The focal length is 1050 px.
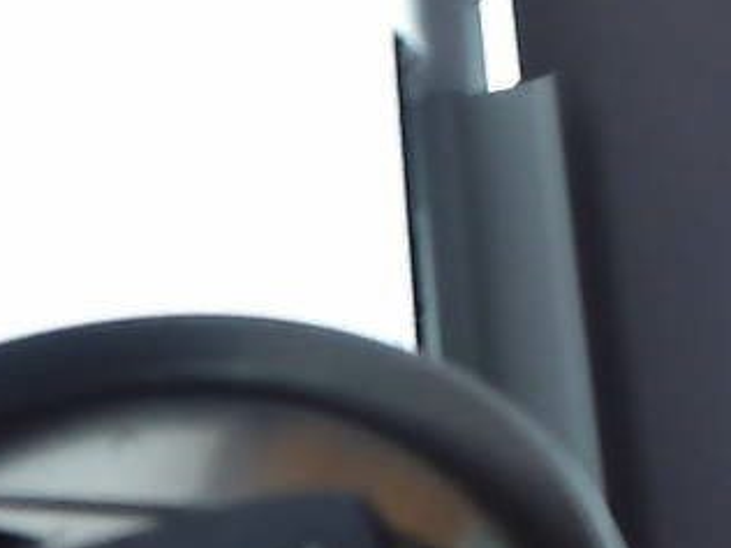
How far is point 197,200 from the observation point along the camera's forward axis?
346mm

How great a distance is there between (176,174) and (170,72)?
3.5 centimetres

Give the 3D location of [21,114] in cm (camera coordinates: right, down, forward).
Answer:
(-9.1, -4.2, 28.1)

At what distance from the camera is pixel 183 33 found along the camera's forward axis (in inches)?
14.16

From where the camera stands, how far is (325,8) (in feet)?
1.53

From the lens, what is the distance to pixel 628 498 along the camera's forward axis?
0.52 meters

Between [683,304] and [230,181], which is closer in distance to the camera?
[230,181]

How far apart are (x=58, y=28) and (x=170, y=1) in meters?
0.06

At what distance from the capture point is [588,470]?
0.51 metres

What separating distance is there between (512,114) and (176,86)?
0.882ft

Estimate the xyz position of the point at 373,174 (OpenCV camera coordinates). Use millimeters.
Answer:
(4, -45, 477)

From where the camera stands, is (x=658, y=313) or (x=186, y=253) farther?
(x=658, y=313)

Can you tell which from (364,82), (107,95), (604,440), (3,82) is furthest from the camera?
(604,440)

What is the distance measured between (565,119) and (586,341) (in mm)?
135

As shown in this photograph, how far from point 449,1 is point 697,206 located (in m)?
0.19

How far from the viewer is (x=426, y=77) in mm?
560

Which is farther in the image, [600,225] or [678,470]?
[600,225]

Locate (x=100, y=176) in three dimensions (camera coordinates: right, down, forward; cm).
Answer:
(-7.6, -2.8, 30.4)

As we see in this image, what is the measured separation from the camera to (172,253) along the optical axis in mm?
327

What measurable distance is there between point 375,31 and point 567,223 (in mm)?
140

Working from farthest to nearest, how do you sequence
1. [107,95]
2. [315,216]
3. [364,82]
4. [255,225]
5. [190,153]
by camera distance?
1. [364,82]
2. [315,216]
3. [255,225]
4. [190,153]
5. [107,95]

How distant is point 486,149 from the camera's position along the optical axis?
57.8cm

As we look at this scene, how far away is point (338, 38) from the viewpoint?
1.554 feet
